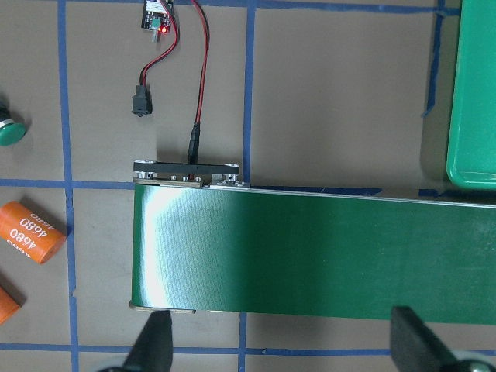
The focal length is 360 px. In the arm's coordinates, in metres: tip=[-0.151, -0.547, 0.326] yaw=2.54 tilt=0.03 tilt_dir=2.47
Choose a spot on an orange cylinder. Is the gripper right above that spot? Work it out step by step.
Orange cylinder: pixel (25, 230)
Spot straight below the gripper: (255, 211)
Gap right in the picture ≈ -0.290 m
Gap up in the picture ≈ -0.024 m
Picture right, in the arm's axes = (cos(yaw), sin(yaw)) = (cos(2.54), sin(2.54)) = (-0.824, 0.566)
Picture up, in the arm's axes = (-sin(yaw), cos(yaw)) = (-0.566, -0.824)
Move = gap right · picture right + gap up · picture up = -0.290 · (-0.824, 0.566) + (-0.024) · (-0.566, -0.824) = (0.253, -0.144) m
Goal = tip + move = (-0.151, -0.547) + (0.253, -0.144) = (0.102, -0.691) m
Length of the move = √(0.253² + (-0.144)²) = 0.291 m
Lined up (within 0.02 m)? 0.291 ≥ 0.02, so no
